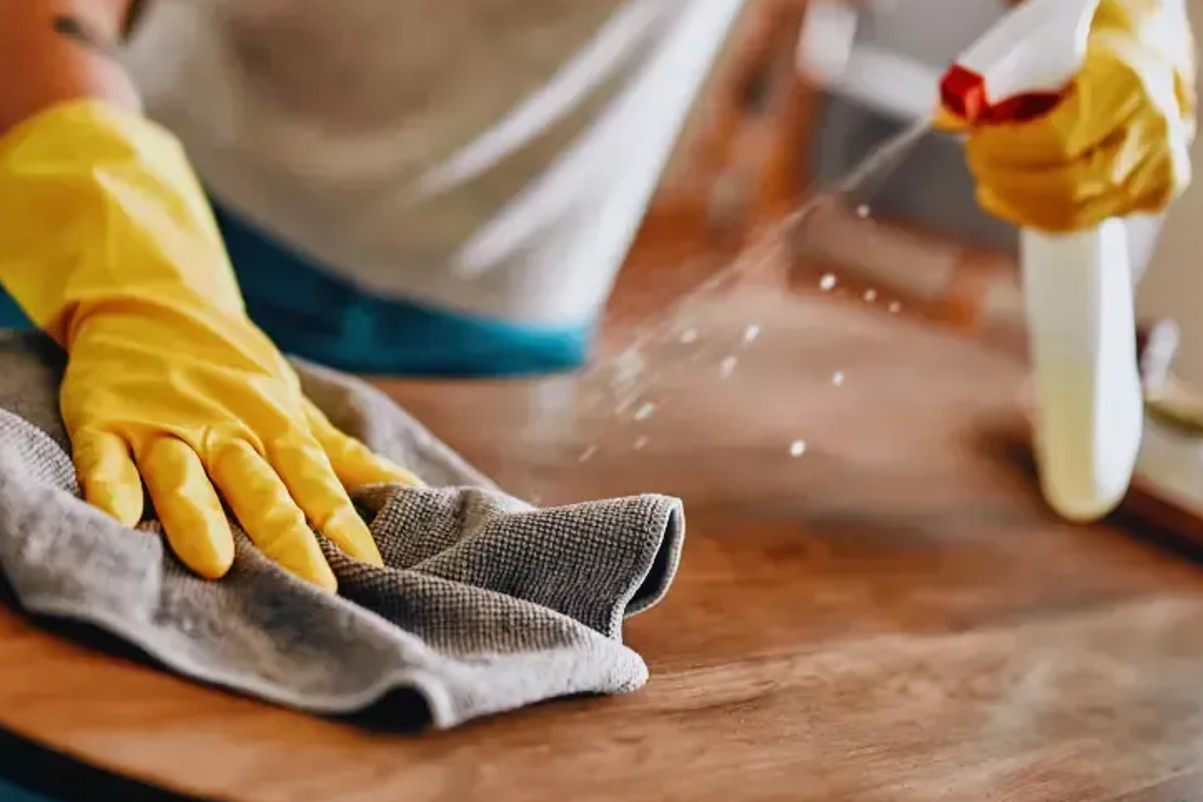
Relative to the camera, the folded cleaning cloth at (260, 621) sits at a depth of 70.6 centimeters.
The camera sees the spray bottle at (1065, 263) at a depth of 99.6 centimeters.
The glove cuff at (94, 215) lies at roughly 83.6 centimeters from the camera.
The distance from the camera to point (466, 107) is 108.2 centimeters.
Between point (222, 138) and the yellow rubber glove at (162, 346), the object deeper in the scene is point (222, 138).
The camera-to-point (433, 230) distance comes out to 109.7 centimeters.
